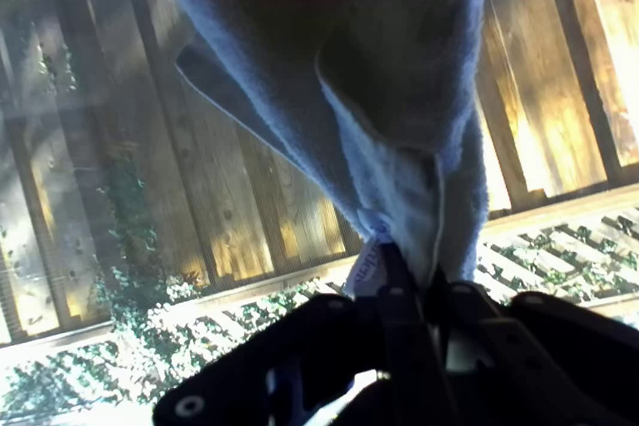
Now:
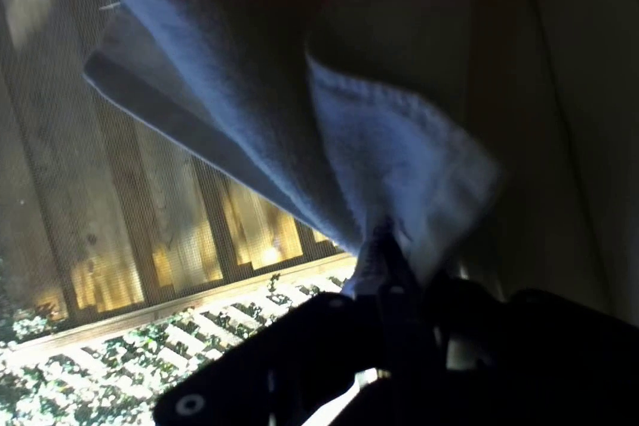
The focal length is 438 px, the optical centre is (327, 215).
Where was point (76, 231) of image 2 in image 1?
[214, 208]
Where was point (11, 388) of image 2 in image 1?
[168, 342]
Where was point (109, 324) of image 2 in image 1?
[244, 291]
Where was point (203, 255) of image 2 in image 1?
[327, 229]
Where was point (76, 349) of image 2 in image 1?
[217, 312]
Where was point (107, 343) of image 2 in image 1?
[243, 307]
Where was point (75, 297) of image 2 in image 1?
[215, 267]
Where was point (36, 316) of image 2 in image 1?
[184, 283]
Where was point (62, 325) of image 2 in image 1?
[205, 291]
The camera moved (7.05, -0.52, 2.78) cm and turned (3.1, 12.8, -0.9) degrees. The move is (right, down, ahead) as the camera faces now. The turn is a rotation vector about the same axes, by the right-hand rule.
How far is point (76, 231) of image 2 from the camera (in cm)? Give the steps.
In image 1: (214, 208)
Lens distortion: small
Corrected for the turn = (214, 208) rotated by (-3.1, -12.8, 0.9) degrees = (101, 229)
Shift in x = 101 - 76 = 25 px
Pixels from centre = 101 - 327 = -226 px
Depth = (focal length · move right - pixels from centre · move ahead) / shift = (438 · 7.05 - (-226) · 2.78) / 25 = (3087.9 - (-628.28)) / 25 = 3716.18 / 25 = 148.6 cm
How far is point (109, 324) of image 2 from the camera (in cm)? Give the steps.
In image 1: (244, 291)
Lens distortion: small
Corrected for the turn = (244, 291) rotated by (-3.1, -12.8, 0.9) degrees = (133, 320)
Shift in x = 133 - 109 = 24 px
Pixels from centre = 133 - 327 = -194 px
Depth = (focal length · move right - pixels from centre · move ahead) / shift = (438 · 7.05 - (-194) · 2.78) / 24 = (3087.9 - (-539.32)) / 24 = 3627.22 / 24 = 151.1 cm
